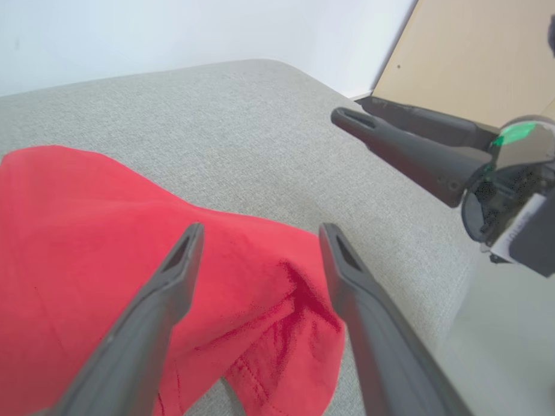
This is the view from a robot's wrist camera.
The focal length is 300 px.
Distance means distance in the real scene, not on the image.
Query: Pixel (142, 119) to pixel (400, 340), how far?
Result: About 30.8 cm
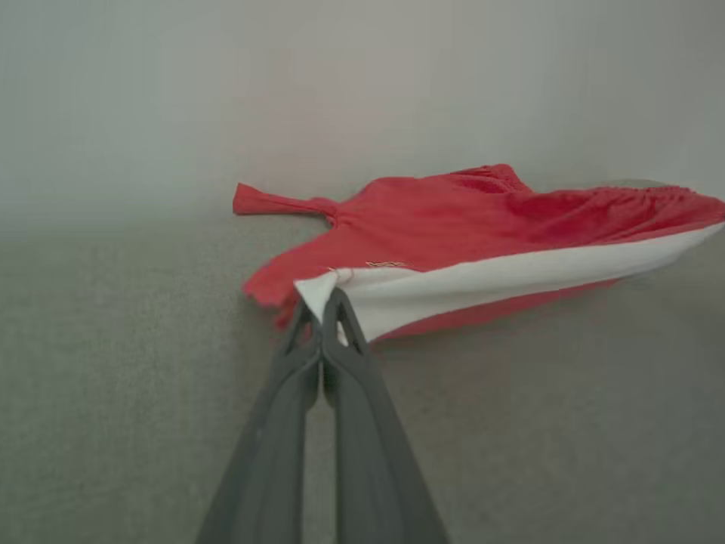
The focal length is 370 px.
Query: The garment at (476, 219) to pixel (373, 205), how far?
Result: About 8.2 cm
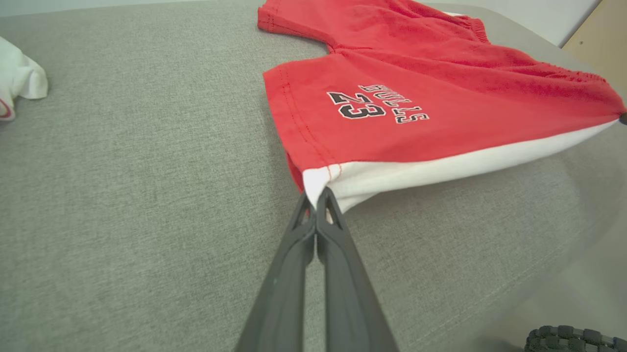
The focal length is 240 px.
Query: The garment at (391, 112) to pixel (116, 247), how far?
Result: About 17.7 cm
